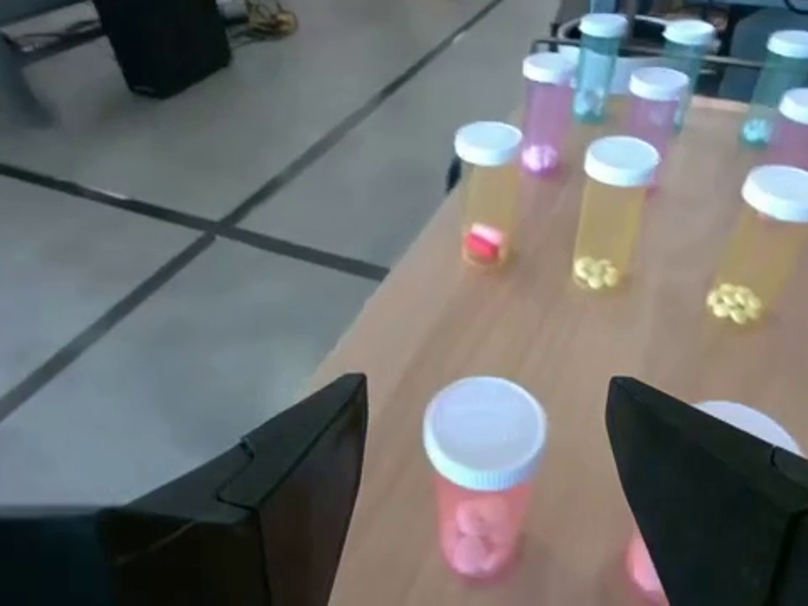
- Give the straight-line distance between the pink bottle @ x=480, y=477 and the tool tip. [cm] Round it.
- 2 centimetres.
